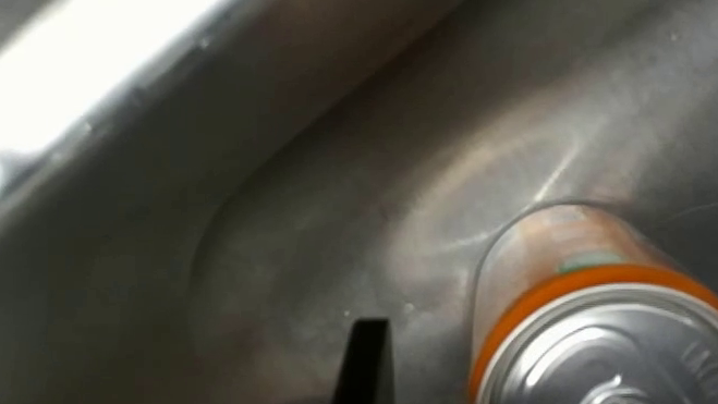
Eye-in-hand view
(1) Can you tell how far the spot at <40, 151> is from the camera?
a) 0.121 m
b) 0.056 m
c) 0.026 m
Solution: a
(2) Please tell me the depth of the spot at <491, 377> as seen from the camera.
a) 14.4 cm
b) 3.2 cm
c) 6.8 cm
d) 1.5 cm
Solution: a
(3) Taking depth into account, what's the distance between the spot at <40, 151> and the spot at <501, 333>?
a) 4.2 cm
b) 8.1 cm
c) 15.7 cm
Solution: b
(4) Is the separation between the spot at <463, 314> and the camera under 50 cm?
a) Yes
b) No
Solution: a
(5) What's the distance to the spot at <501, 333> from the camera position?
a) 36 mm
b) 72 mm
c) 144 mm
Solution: c
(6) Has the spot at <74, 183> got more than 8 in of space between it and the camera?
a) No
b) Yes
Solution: a
